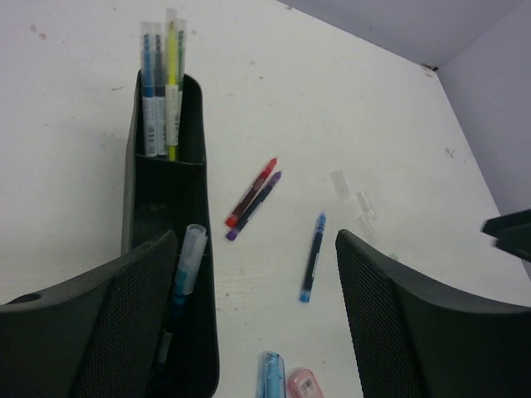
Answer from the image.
Relative to the end effector, the blue pen located at [321, 220] falls on the right.
The lateral correction needed for the black organiser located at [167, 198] is to the left.
The along-axis distance from the fingertips to the blue pen located at [321, 220] works out to 6.7 inches.
In the pointing direction, the distance still to close between the jaws and the red pen located at [253, 190] is 6.8 inches.
Depth-wise, along the approach, the black organiser lies in front of the fingers by 4.3 inches.
